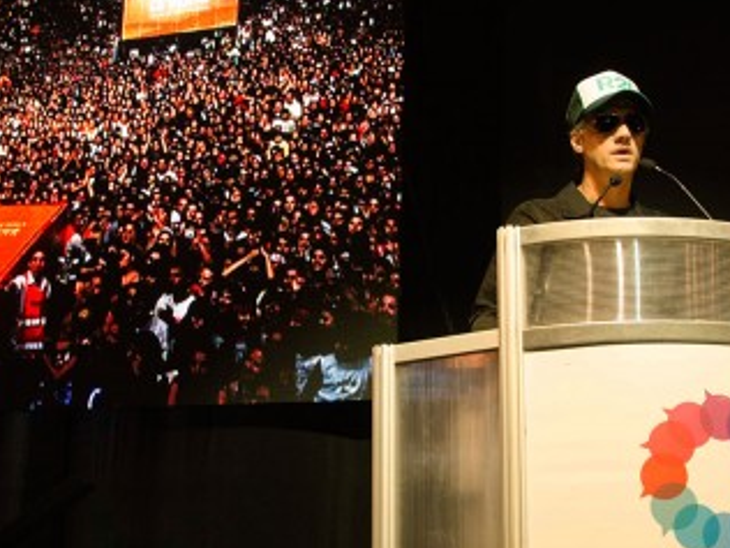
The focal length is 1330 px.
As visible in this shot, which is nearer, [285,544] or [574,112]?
[574,112]

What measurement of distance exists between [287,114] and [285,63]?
7.2 inches

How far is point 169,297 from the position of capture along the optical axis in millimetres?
4123

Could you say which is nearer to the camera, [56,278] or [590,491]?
[590,491]

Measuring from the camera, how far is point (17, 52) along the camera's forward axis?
14.9ft

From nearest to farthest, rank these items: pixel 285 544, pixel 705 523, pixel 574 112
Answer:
pixel 705 523 → pixel 574 112 → pixel 285 544

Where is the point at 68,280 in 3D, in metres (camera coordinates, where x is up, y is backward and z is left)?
(-0.02, -4.21, 0.93)

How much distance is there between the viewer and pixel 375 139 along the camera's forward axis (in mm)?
4161

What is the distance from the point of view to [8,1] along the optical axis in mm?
4636

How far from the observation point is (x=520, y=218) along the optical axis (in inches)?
118

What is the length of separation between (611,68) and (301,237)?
1.19 m

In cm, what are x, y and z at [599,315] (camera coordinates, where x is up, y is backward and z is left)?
(-6, -204, -36)

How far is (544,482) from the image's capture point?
1.99m

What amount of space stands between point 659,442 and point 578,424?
12 centimetres

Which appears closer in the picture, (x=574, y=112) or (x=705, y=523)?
(x=705, y=523)

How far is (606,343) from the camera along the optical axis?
6.59ft

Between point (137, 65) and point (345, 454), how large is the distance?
153 cm

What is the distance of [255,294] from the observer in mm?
4053

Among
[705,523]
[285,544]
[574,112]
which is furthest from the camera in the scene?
[285,544]

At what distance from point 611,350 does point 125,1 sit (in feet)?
9.73

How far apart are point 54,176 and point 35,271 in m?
0.33

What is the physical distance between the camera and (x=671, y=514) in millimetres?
1912

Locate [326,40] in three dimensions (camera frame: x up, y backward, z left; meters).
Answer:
(0.74, -4.28, 0.12)
